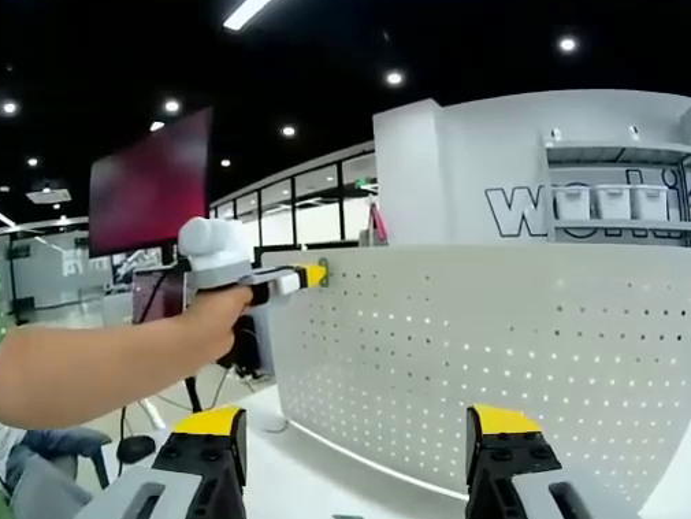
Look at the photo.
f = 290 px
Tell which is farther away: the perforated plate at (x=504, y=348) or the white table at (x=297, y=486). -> the white table
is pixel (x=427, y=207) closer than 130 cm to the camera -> nope
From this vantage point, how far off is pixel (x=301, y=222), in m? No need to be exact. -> 4.82 m
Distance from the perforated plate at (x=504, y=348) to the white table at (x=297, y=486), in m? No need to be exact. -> 0.38 m
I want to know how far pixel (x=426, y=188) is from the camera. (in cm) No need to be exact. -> 255 cm
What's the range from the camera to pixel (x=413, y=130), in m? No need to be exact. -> 2.58 m
